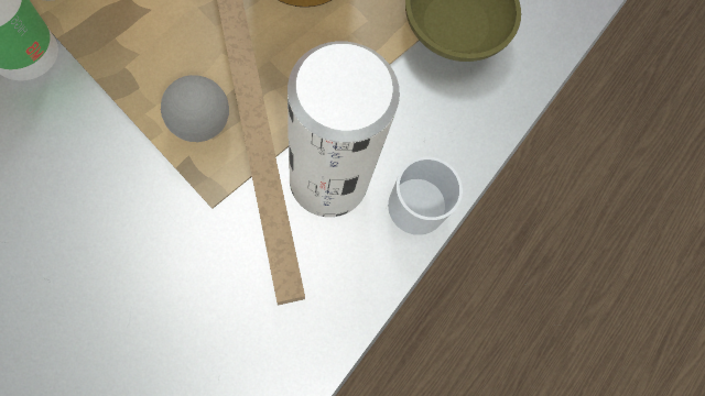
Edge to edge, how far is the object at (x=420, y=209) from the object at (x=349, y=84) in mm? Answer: 15
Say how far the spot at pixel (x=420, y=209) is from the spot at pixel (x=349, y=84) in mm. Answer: 143
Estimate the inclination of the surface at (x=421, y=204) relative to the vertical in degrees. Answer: 90
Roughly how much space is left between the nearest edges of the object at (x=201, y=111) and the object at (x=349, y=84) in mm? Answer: 48
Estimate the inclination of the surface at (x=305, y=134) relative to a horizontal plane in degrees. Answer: 89
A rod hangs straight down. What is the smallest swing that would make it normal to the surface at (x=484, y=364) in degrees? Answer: 0
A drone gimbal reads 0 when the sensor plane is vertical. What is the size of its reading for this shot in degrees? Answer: 71
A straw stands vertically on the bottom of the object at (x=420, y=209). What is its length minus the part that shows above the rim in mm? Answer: 35
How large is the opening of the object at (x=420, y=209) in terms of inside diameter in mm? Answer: 38
